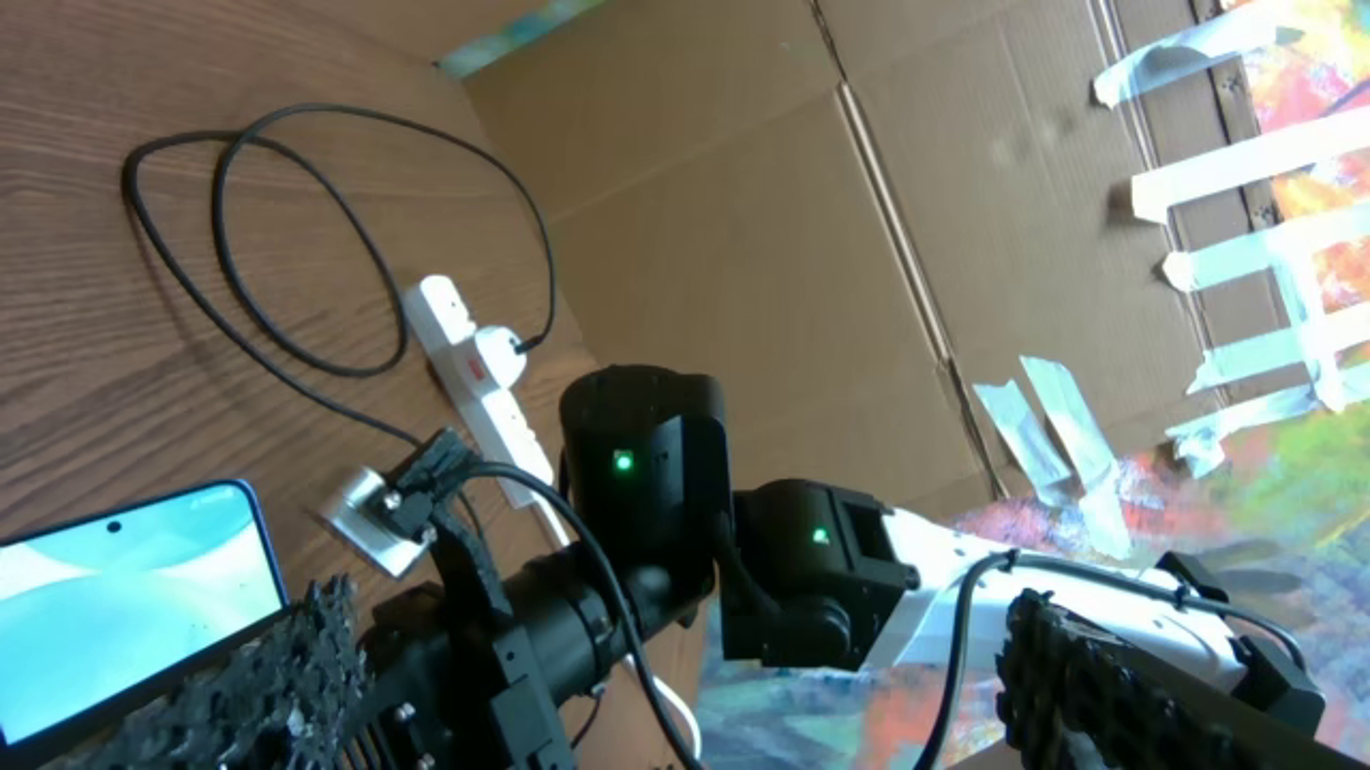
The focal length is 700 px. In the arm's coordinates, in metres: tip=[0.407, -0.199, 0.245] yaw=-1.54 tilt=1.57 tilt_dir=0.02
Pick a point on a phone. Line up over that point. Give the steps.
Phone: pixel (144, 580)
Spot straight below the gripper: below the image
Error right in the image ≈ 0.016 m
Error up in the image ≈ 0.143 m
Image right, in the arm's axes = (cos(yaw), sin(yaw)) = (cos(-1.54), sin(-1.54)) = (0.031, -1.000)
Image up, in the arm's axes = (-sin(yaw), cos(yaw)) = (1.000, 0.031)
Move = error right × image right + error up × image up = 0.016 × (0.031, -1.000) + 0.143 × (1.000, 0.031) = (0.143, -0.012) m
New position = tip + move = (0.407, -0.199) + (0.143, -0.012) = (0.550, -0.211) m
Length of the move = √(0.143² + (-0.012)²) = 0.144 m
Lined up to begin with (within 0.02 m)? 0.144 ≥ 0.02, so no
